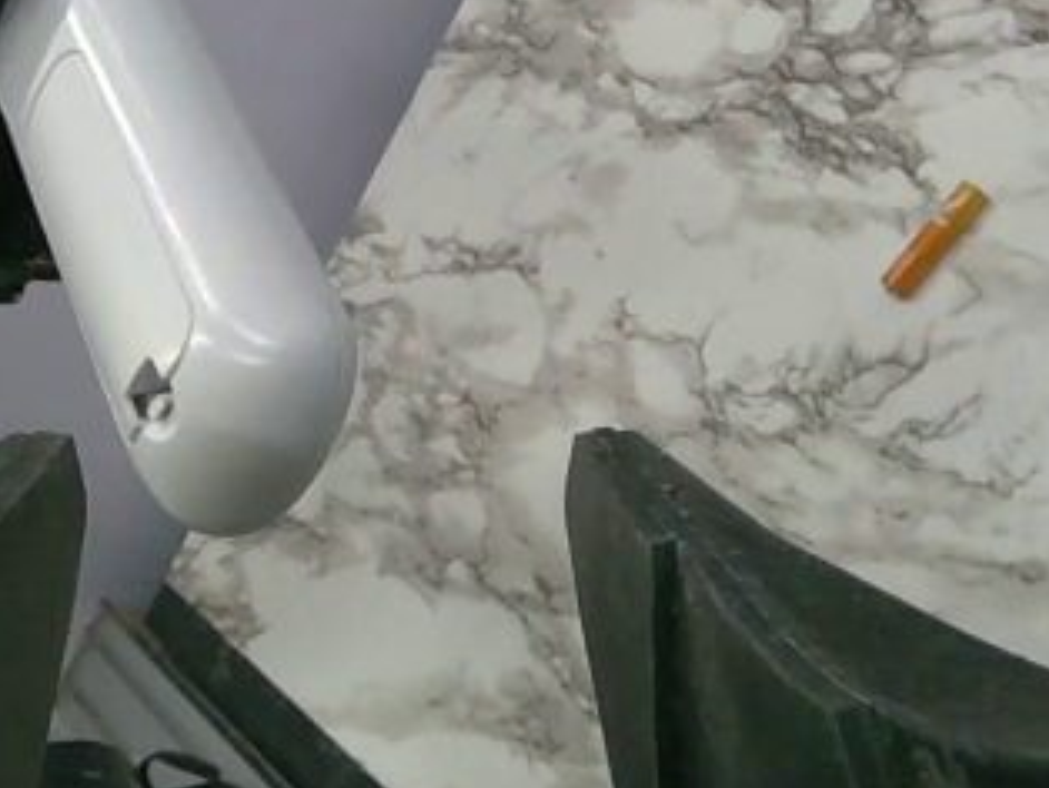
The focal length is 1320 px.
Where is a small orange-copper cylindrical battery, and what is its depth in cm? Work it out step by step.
Position in the image: (963, 202)
Endpoints: (891, 292), (978, 191)
Size in the image = √((978 - 891)² + (292 - 191)²) = 133 px
True size ≈ 4.3 cm
Depth = focal length × true size / size in the image = 1320 × 4.3 / 133 = 42.7 cm
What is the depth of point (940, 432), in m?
0.405
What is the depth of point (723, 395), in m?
0.479
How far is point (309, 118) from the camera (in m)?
0.783
